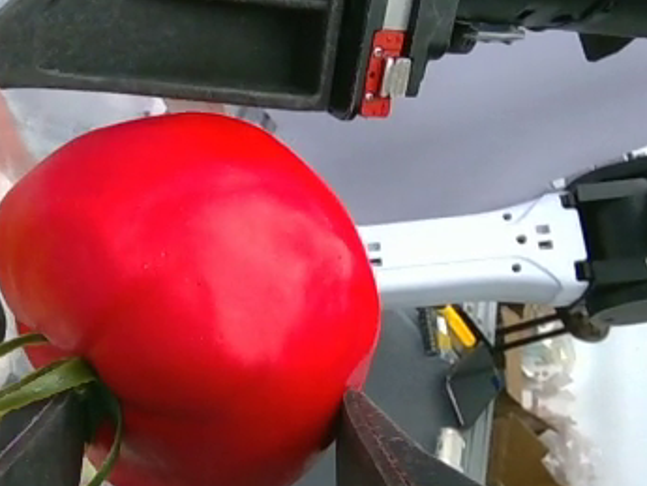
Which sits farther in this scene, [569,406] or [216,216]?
[569,406]

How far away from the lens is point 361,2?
0.172 metres

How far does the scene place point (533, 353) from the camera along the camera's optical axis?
265.2 cm

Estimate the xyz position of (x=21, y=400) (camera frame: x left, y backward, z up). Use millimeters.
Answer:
(53, -121, -27)

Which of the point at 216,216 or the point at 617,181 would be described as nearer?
the point at 216,216

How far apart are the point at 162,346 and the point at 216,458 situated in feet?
0.078

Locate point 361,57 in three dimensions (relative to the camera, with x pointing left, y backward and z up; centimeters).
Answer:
(-0.8, -17.4, 4.2)

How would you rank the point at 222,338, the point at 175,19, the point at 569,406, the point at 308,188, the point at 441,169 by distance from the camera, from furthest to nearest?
the point at 569,406
the point at 441,169
the point at 175,19
the point at 308,188
the point at 222,338

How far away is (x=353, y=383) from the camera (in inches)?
5.46

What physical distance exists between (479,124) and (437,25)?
575 millimetres

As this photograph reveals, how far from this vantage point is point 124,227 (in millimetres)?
123

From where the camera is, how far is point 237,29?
0.592 ft

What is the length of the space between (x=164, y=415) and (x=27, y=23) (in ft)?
0.318

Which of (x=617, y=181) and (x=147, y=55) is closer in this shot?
(x=147, y=55)

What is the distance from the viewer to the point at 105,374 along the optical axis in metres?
0.124

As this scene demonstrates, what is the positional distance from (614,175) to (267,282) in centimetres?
39.7

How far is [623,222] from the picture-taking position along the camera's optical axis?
466 mm

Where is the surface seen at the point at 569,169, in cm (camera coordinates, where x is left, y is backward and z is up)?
(-23.0, -73.6, 6.7)

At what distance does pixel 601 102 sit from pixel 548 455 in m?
1.963

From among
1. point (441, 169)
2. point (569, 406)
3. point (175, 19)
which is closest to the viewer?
point (175, 19)

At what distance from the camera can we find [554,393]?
102.12 inches

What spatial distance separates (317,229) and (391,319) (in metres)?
0.743

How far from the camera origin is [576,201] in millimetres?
479
